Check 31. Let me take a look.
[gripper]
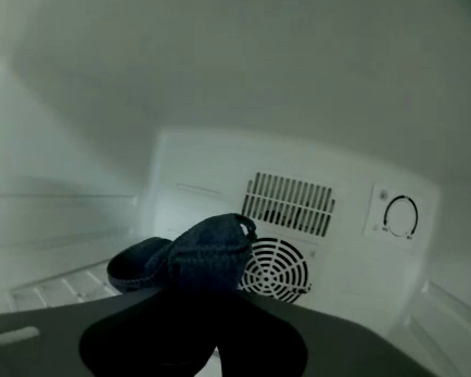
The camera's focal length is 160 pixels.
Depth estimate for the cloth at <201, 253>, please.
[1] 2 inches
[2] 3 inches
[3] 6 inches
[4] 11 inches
2
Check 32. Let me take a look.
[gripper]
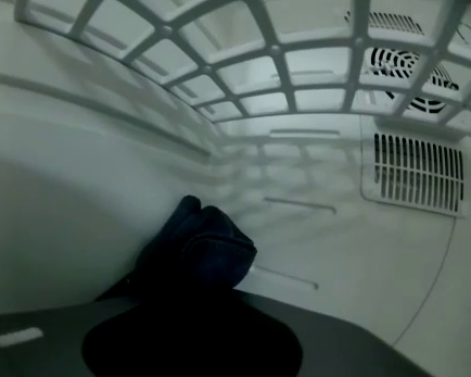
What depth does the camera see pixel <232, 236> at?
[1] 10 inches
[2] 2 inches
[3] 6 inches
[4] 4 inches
4
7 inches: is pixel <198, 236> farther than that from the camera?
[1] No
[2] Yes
1
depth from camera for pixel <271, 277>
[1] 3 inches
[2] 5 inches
2
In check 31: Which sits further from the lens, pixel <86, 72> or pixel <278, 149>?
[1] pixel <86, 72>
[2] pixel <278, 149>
2
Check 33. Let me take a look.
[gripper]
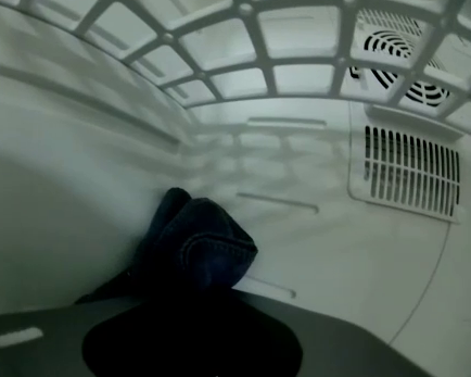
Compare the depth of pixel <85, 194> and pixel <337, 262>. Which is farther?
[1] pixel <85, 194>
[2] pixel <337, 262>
2
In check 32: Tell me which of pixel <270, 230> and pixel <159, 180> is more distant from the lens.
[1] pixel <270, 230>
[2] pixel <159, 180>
1
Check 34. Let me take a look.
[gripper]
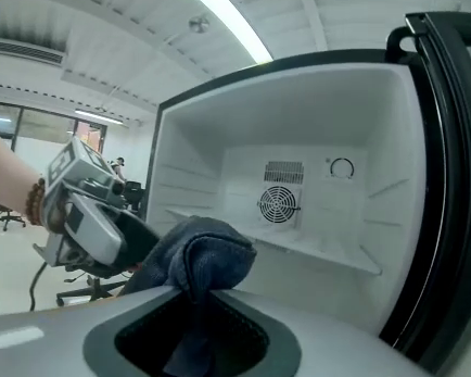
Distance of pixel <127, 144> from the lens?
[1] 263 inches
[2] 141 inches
2
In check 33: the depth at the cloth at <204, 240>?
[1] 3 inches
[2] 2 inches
1
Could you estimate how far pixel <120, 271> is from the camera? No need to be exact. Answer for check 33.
3 inches
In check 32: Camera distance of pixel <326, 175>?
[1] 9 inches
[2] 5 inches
2
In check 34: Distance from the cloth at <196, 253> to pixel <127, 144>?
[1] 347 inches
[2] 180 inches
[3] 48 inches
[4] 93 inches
2
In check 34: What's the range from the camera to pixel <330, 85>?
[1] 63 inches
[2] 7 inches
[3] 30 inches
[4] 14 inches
2
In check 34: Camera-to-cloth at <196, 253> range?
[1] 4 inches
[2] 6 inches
1
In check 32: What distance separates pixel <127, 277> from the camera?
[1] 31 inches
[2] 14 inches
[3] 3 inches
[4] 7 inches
3
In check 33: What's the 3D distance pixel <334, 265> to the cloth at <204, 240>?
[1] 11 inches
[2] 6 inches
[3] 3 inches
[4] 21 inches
3
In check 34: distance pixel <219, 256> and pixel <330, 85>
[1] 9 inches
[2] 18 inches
1
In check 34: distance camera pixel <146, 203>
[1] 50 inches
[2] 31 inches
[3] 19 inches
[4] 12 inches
4
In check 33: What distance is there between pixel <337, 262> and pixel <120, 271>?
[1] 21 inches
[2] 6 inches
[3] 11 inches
2
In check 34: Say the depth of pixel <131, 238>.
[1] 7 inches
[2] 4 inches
1
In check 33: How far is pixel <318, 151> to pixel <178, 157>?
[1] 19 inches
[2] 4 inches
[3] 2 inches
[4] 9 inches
2
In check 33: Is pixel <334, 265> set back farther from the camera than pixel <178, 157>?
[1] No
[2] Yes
1
